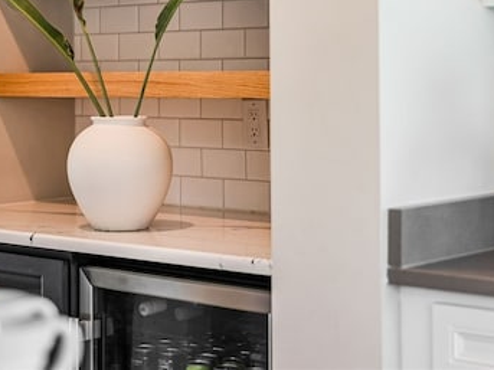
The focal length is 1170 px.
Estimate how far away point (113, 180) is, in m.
2.814
